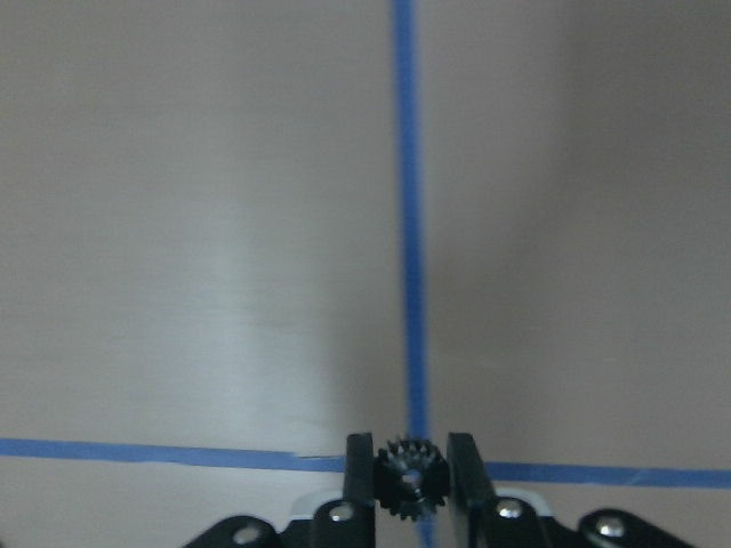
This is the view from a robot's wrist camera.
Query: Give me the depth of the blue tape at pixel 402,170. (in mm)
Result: 243 mm
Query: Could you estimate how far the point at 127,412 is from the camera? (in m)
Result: 0.271 m
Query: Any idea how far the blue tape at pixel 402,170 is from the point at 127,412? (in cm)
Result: 18.4 cm
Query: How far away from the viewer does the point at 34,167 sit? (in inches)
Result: 9.7 in
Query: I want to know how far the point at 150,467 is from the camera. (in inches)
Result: 10.9 in
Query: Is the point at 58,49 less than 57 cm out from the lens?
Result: Yes
